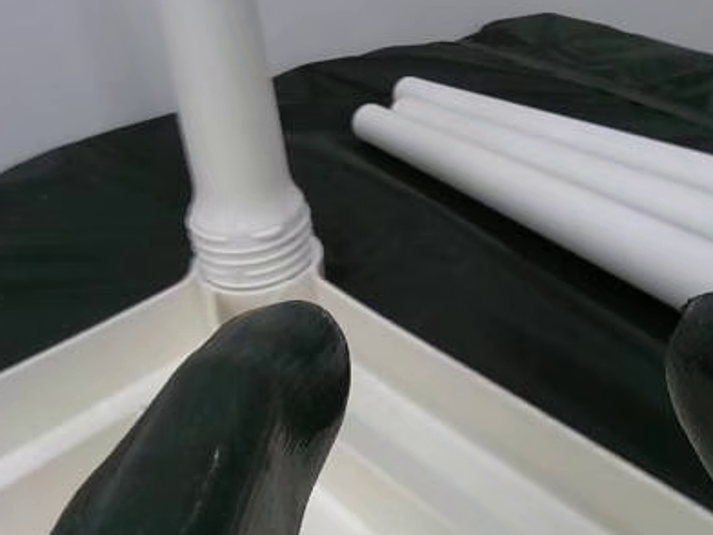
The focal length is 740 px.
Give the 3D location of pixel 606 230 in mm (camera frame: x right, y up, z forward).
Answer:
(117, 18, 338)

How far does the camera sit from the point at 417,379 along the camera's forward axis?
0.29 meters

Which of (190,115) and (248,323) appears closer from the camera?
(248,323)

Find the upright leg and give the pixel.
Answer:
(213,62)

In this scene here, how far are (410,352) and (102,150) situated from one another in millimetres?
292

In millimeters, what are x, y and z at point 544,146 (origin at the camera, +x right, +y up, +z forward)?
(104, 67, 404)

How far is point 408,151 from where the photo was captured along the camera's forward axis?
1.483 feet

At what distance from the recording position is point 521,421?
24.9 cm

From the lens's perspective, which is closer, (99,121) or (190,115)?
(190,115)

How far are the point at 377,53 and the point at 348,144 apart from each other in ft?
0.45

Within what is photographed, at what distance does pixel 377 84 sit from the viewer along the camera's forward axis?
57.2cm

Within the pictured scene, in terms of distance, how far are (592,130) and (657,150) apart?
0.155 ft

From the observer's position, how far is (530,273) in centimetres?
37.8

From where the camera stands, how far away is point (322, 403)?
8.9 centimetres

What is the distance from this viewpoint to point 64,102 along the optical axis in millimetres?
474

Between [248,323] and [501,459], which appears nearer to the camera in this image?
[248,323]

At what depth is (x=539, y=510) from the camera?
255mm

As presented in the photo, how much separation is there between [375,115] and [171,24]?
240 mm
